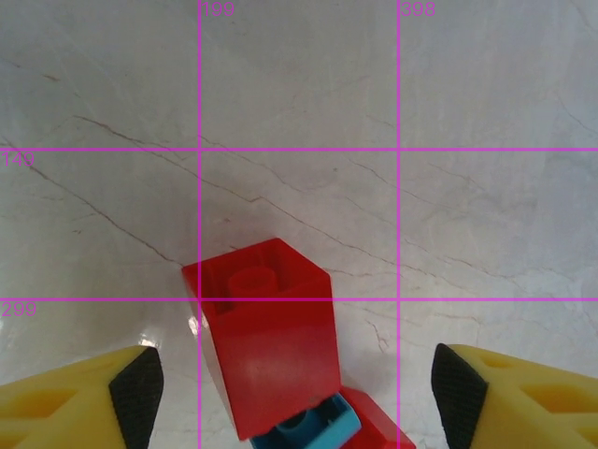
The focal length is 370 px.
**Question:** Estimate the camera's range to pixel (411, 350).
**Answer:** 16.5 cm

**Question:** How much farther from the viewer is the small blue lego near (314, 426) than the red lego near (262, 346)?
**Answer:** 2.4 cm

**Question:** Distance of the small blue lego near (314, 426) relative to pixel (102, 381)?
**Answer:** 6.7 cm

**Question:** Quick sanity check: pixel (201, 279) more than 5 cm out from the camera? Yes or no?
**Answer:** Yes

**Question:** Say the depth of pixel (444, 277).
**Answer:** 16.2 cm

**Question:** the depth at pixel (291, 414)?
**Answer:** 9.7 cm

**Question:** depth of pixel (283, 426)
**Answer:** 11.1 cm

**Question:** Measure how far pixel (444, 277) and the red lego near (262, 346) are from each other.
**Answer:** 10.6 cm

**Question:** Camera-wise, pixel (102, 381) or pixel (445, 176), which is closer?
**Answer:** Pixel (102, 381)

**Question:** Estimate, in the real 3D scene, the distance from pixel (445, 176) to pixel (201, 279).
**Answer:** 10.2 cm

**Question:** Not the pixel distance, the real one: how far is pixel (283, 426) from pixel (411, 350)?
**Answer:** 7.8 cm

